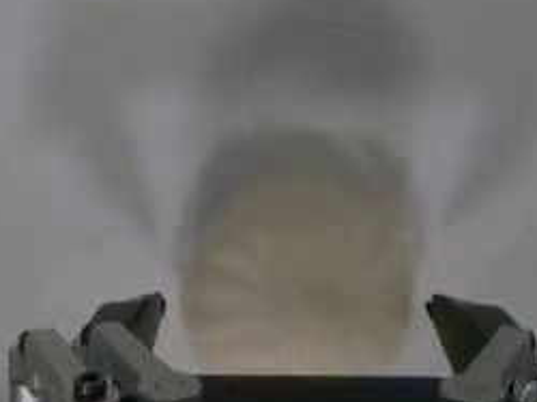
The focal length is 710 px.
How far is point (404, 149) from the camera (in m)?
0.262
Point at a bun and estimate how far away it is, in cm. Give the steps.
Pixel: (301, 250)
Edge pixels: (183, 251), (417, 255)
Apparent size = √((417 - 183)² + (255 - 251)²) = 234 px
Physical size ≈ 8.6 cm
Distance from the camera = focal length × physical size / apparent size = 710 × 8.6 / 234 = 26.1 cm
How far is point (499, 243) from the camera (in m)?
0.266
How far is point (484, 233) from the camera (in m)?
0.266
